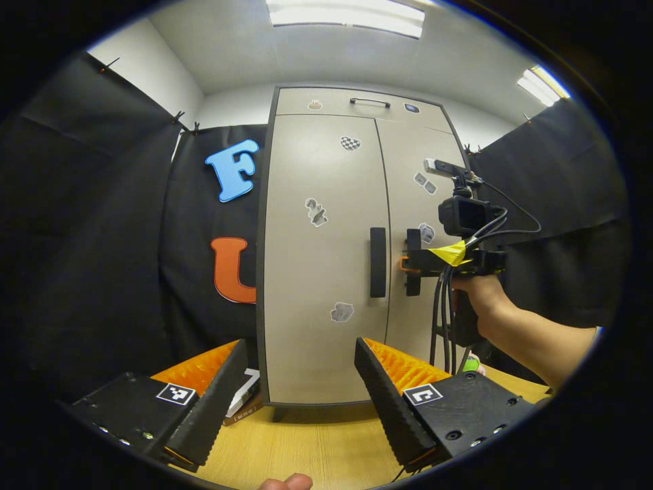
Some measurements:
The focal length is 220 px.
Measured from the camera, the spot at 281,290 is 15.5 inches away.
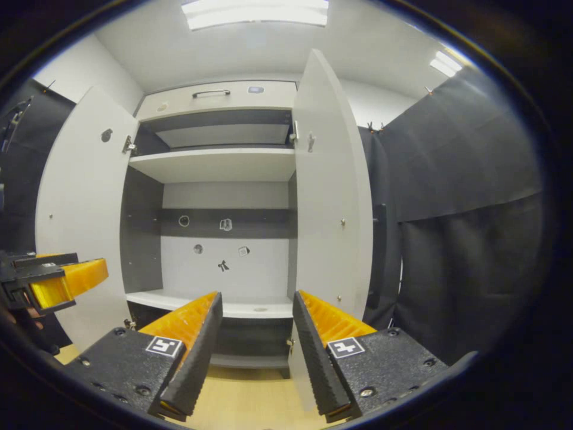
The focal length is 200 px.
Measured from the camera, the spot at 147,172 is 20.2 inches away.
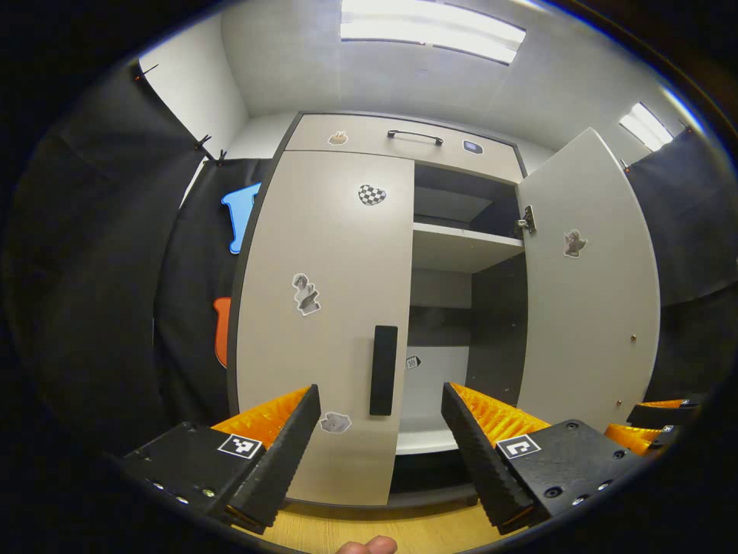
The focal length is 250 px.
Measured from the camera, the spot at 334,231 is 13.9 inches away.
